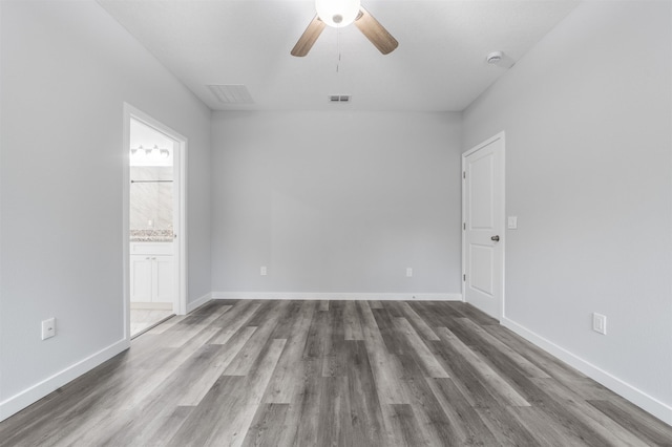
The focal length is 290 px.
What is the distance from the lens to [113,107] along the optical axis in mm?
2258

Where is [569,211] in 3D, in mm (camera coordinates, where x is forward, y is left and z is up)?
(2174, -1774, 92)

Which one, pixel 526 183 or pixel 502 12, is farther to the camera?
pixel 526 183

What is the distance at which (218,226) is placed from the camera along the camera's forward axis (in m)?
3.97

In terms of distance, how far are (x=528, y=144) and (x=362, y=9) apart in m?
1.93

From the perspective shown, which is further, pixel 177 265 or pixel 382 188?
pixel 382 188

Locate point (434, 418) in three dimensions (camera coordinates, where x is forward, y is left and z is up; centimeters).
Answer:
(151, -52, -103)

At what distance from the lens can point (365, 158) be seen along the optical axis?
3992 mm

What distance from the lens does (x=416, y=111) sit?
156 inches

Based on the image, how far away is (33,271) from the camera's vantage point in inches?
65.1

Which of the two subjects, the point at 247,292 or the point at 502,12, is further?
the point at 247,292

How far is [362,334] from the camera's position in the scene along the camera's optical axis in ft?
8.86

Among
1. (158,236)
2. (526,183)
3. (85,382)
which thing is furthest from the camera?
(158,236)

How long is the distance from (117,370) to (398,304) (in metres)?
2.91

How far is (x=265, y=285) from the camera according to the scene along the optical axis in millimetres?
3965

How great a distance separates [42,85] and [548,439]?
11.0ft

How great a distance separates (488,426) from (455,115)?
3.68m

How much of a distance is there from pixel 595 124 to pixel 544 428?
6.35 ft

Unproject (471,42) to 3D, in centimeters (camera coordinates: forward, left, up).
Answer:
(247, -117, 156)

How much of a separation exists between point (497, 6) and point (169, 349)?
3.65m

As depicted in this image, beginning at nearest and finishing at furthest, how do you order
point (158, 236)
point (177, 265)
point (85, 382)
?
point (85, 382), point (177, 265), point (158, 236)

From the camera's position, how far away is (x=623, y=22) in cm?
178

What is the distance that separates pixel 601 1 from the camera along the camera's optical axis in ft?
6.28
